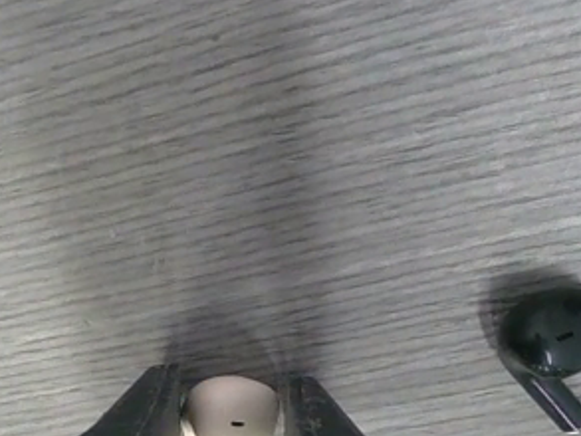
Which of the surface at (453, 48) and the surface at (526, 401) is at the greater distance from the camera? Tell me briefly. The surface at (526, 401), by depth.
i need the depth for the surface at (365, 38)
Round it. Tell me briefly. The camera is 0.12 metres from the surface at (365, 38).
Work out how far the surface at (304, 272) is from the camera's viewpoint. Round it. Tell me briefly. Close to 0.14 metres.
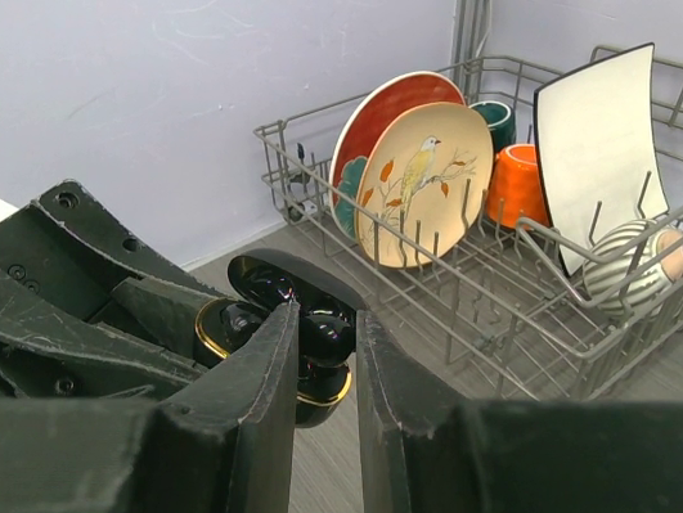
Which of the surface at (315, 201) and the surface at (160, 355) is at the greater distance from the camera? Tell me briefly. The surface at (315, 201), by depth.
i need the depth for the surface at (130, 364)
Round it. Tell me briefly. The camera is 0.16 metres from the surface at (130, 364).
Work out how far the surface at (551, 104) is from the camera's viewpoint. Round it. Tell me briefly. Close to 0.52 metres.
